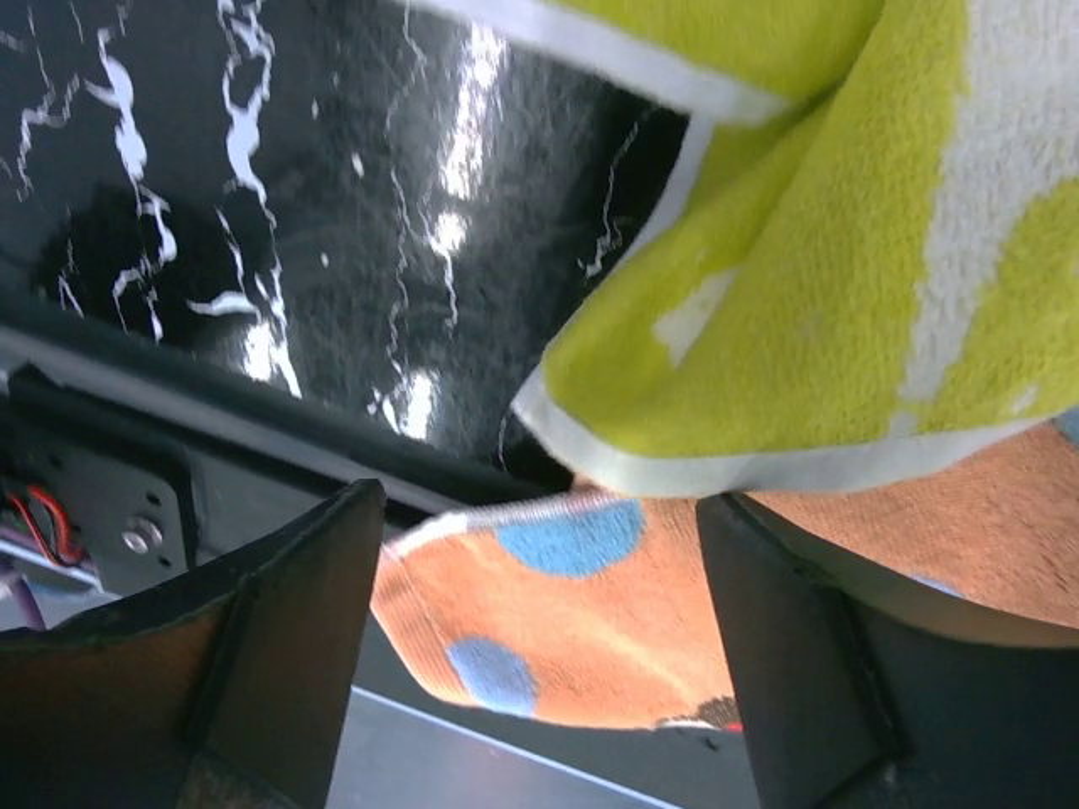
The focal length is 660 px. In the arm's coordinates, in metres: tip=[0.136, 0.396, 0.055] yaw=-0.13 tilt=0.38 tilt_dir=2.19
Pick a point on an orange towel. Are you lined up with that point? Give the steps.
Orange towel: at (560, 610)
Where the gripper would land: (581, 394)
Error right in the picture ≈ 0.000 m
Error up in the picture ≈ -0.067 m
Picture right, in the arm's axes = (cos(yaw), sin(yaw)) = (cos(-0.13), sin(-0.13)) = (0.992, -0.130)
Picture up, in the arm's axes = (-sin(yaw), cos(yaw)) = (0.130, 0.992)
Move = error right × picture right + error up × picture up = 0.000 × (0.992, -0.130) + (-0.067) × (0.130, 0.992) = (-0.009, -0.066) m
Goal = tip + move = (0.136, 0.396) + (-0.009, -0.066) = (0.127, 0.330) m
Length of the move = √((-0.009)² + (-0.066)²) = 0.067 m
Lined up (within 0.02 m)? 0.067 ≥ 0.02, so no
